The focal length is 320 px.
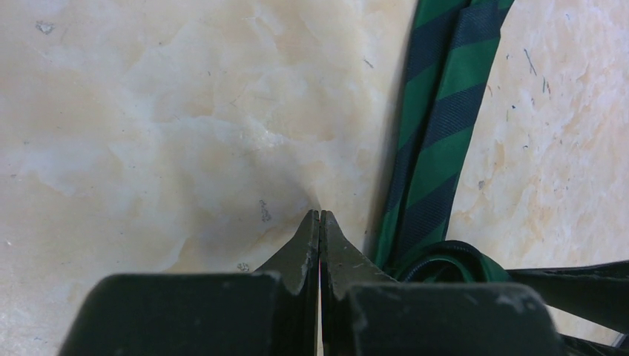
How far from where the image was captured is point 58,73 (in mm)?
103

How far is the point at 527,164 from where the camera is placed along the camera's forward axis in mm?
244

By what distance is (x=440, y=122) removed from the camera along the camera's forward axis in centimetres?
17.8

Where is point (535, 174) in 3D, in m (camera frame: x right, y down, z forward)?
(0.170, -0.003, 0.251)

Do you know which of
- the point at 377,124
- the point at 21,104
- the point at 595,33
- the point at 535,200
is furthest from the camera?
the point at 595,33

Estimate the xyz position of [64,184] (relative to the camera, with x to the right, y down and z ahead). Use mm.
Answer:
(-86, 2, 106)

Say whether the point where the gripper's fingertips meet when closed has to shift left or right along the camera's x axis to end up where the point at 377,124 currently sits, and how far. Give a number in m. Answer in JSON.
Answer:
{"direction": "right", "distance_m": 0.030}

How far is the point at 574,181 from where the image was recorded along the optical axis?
11.18 inches

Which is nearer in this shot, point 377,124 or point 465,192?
point 377,124

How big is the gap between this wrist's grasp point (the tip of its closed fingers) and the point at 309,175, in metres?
0.02

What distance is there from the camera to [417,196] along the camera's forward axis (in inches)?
6.92

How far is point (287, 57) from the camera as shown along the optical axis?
14.2 centimetres

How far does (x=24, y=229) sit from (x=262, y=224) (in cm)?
8.1

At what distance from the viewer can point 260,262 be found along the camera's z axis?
14.3 centimetres

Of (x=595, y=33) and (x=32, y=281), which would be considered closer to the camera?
(x=32, y=281)

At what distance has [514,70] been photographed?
0.23m

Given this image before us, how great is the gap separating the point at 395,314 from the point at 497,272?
0.519ft

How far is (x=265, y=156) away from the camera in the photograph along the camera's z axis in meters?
0.14

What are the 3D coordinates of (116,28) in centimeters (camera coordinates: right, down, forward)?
(-7.1, -5.2, 11.0)

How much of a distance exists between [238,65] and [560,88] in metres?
0.27

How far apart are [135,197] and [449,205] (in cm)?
16.3

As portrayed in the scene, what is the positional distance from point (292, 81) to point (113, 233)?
0.09 m

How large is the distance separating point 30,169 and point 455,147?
0.19 metres

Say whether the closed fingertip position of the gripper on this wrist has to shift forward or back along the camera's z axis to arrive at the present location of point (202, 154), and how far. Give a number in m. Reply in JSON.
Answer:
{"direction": "back", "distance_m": 0.021}

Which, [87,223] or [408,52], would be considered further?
[408,52]

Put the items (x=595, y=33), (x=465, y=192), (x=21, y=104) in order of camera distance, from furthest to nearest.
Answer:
1. (x=595, y=33)
2. (x=465, y=192)
3. (x=21, y=104)

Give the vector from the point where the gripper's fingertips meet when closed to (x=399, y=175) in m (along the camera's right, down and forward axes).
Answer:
(0.043, -0.021, 0.024)
